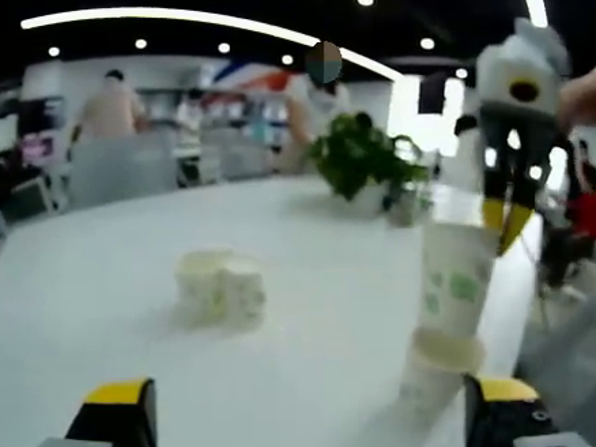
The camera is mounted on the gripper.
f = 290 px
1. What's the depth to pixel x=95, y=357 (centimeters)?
roughly 26.8 centimeters
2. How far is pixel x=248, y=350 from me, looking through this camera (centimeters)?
roughly 32.3 centimeters
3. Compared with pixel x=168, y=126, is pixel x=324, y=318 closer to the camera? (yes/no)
yes
